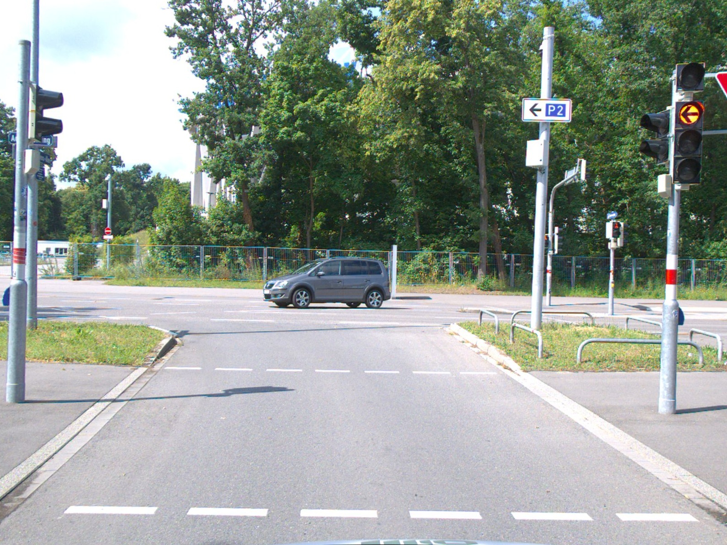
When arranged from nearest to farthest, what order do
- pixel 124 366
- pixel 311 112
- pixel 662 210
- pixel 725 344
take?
1. pixel 124 366
2. pixel 725 344
3. pixel 311 112
4. pixel 662 210

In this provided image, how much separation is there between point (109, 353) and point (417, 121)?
111 feet

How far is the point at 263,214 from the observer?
4500cm

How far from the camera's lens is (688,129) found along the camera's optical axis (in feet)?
24.1

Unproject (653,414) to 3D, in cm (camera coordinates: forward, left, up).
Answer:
(753, -300, -140)

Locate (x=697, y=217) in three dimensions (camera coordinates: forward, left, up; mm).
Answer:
(49109, -22595, 3542)

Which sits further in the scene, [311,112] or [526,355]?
[311,112]

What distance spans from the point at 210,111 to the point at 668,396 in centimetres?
3781

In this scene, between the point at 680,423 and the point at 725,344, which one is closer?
the point at 680,423

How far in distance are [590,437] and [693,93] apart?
352 centimetres

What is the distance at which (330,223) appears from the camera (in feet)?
161

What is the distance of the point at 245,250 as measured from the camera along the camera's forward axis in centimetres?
4363

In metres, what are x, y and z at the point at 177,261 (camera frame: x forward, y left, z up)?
(42.30, 10.65, 0.61)

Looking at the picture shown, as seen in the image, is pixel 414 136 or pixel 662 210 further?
pixel 662 210

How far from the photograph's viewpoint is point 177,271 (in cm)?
4238

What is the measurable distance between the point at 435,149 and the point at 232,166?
11563 millimetres

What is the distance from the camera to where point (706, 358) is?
1106 cm

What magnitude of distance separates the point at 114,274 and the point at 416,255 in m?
17.5

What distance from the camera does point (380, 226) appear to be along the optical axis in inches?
1768

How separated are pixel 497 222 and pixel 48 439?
3949cm

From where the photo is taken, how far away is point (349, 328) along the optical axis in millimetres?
15943

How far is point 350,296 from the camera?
2450 centimetres

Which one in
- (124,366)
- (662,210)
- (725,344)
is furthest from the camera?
(662,210)
